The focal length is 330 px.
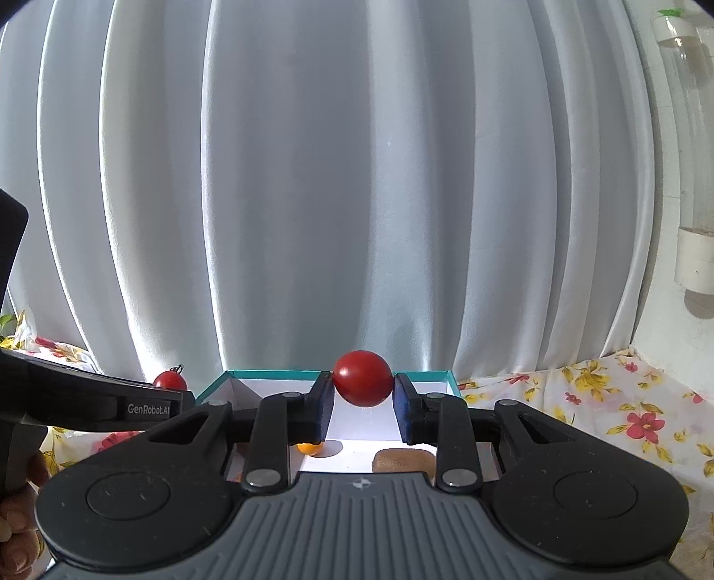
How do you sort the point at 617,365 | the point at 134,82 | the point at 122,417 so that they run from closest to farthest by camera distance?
the point at 122,417, the point at 134,82, the point at 617,365

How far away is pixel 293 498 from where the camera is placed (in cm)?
5.1

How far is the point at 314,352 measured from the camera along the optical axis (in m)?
0.477

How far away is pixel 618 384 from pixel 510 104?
1.547 feet

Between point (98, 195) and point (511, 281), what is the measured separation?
630mm

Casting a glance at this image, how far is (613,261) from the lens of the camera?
444 mm

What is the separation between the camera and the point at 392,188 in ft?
1.304

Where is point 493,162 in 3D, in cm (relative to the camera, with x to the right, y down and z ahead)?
(17.2, -18.1, 38.3)

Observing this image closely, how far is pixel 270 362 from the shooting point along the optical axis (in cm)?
46.6

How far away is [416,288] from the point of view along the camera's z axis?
0.443 metres

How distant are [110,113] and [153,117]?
0.067m

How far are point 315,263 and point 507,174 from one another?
28.2cm

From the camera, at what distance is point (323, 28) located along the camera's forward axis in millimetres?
318

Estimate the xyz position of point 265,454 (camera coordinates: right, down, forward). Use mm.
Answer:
(-21, 33, 64)

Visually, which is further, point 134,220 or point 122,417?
point 134,220

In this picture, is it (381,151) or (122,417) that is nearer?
(122,417)

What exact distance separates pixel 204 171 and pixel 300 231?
5.74 inches

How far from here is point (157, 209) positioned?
1.231ft

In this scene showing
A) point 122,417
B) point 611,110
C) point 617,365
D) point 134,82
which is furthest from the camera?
point 617,365

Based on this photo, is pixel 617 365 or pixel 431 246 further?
pixel 617 365

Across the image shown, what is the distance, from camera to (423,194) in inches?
15.43

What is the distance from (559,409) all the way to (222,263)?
0.508 m

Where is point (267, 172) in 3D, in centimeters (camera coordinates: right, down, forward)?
(-11.5, -15.8, 37.6)
